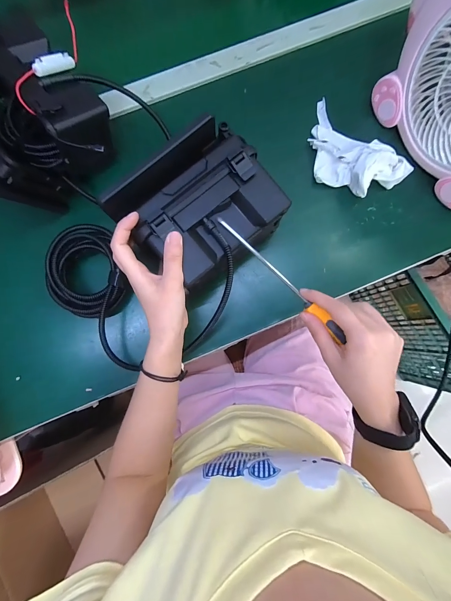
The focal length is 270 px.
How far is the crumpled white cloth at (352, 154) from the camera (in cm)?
40.9
